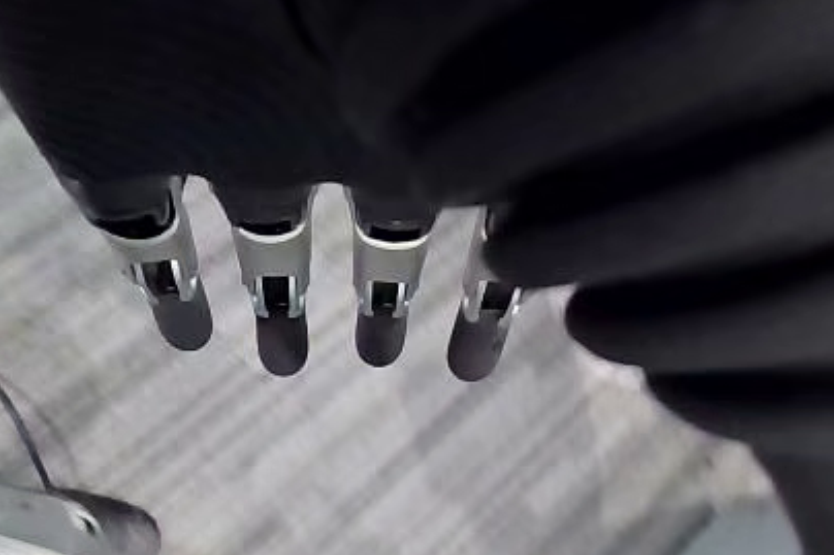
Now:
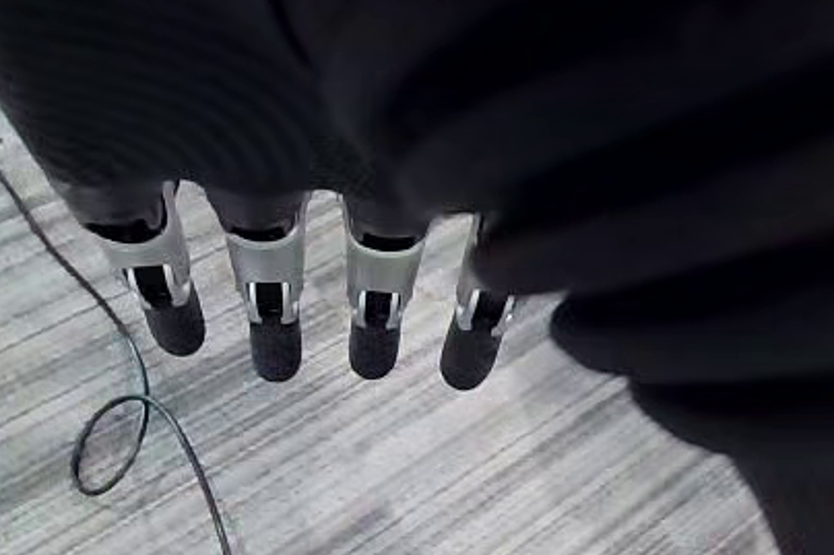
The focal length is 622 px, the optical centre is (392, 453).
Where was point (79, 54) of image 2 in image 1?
on the gripper
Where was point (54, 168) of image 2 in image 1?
on the gripper
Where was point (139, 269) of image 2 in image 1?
on the gripper
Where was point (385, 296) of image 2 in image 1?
on the gripper
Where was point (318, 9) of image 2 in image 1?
on the gripper
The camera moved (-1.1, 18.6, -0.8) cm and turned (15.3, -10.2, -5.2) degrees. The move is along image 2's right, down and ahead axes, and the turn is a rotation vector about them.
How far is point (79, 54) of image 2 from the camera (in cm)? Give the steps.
In image 1: it moves with the camera, so can't triangulate
Depth by eye: about 6.8 cm
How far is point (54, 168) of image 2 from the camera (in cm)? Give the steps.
In image 1: it moves with the camera, so can't triangulate
Depth by eye: about 9.1 cm
